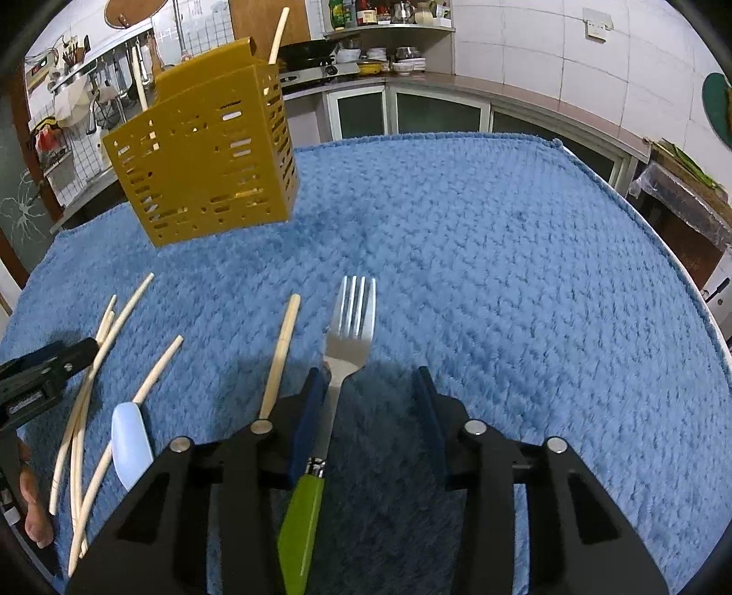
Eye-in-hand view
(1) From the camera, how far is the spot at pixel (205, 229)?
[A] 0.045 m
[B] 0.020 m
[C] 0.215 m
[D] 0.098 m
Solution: C
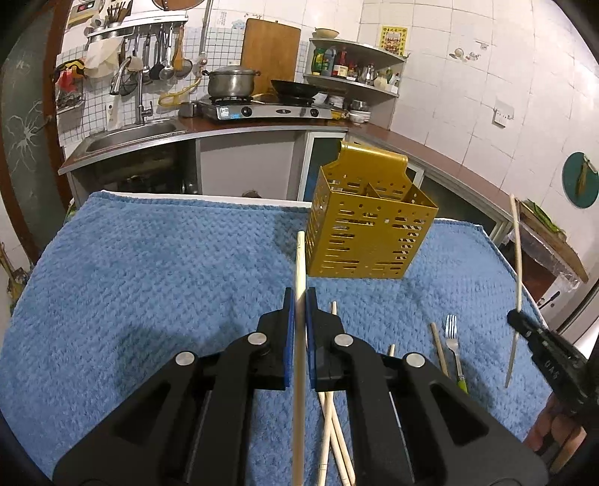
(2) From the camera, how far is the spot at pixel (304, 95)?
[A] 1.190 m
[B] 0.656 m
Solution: A
